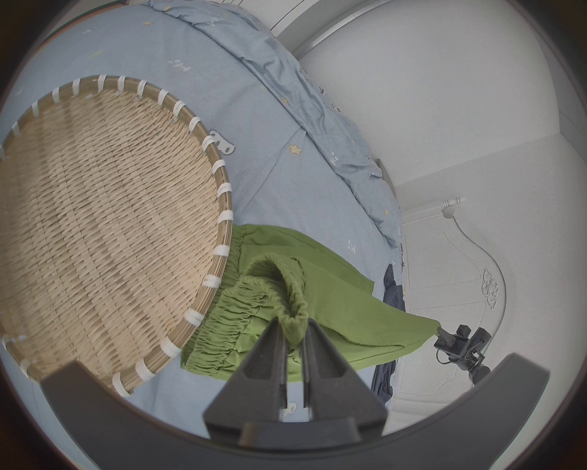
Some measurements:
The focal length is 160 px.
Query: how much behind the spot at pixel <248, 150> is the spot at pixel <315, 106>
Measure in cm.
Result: Looks like 15.0 cm.
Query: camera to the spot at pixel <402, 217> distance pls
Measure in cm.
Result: Depth: 120.4 cm.
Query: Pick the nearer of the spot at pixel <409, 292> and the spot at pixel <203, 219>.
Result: Looks like the spot at pixel <203, 219>.
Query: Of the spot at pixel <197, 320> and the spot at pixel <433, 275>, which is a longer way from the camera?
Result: It would be the spot at pixel <433, 275>.
